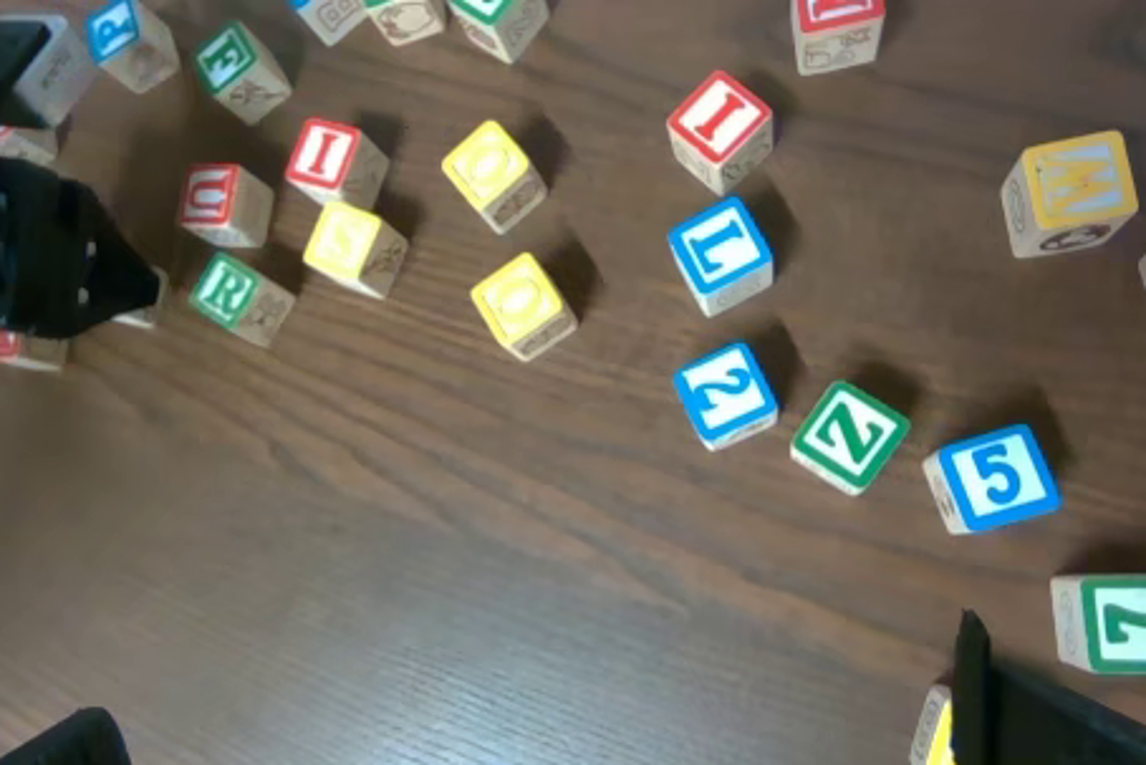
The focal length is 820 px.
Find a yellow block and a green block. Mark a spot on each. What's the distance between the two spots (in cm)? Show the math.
Yellow block: pixel (485, 165), depth ~ 34.2 cm
Green block: pixel (851, 432), depth ~ 28.6 cm
Offset across the image ~ 17.2 cm
Depth offset = 34.2 - 28.6 = 5.6 cm
Distance = sqrt(offset across the image**2 + depth offset**2) = sqrt(17.2**2 + 5.6**2) = 18.1 cm
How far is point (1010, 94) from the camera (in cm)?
31.2
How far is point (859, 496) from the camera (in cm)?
31.1
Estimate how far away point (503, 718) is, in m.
0.342
